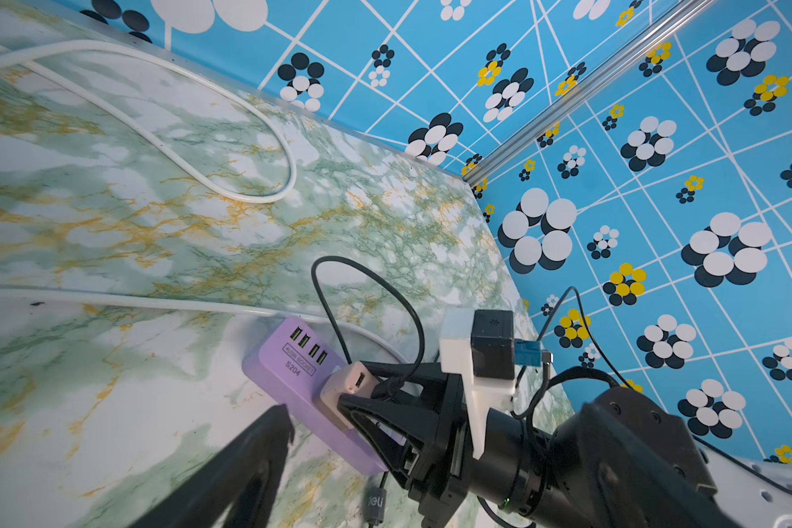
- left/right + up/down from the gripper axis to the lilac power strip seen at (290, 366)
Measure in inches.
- 4.6in to the left; 4.3in down.
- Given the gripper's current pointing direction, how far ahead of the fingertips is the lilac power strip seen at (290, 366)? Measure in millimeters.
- 125mm.
